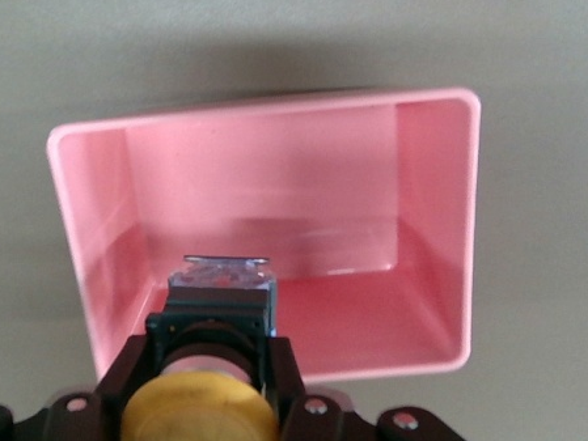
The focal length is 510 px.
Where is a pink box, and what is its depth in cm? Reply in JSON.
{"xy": [349, 187], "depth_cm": 25.1}
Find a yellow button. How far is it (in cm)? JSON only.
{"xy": [199, 432], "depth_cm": 11.4}
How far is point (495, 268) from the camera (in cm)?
26.5
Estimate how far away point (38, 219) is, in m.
0.26
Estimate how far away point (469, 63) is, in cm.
23.4
